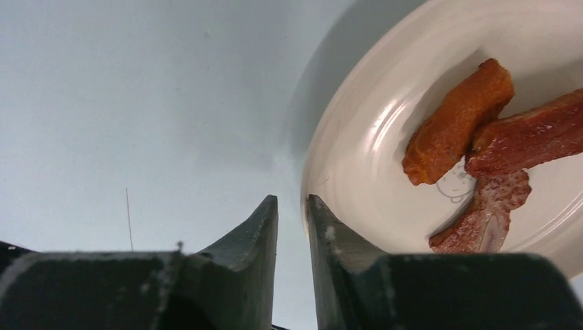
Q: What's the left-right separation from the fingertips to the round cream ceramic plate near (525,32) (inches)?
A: About 4.2 inches to the right.
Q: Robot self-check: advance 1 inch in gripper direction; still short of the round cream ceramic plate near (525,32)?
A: Yes
